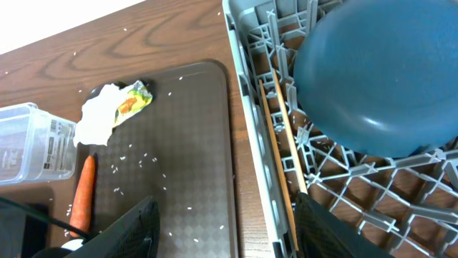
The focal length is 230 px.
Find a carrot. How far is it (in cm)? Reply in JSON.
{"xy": [80, 218], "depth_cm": 38.6}
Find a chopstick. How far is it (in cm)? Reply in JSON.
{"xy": [283, 186], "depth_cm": 30.9}
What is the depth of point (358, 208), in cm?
28.4
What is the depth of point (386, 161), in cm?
29.3
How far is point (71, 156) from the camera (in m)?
0.44
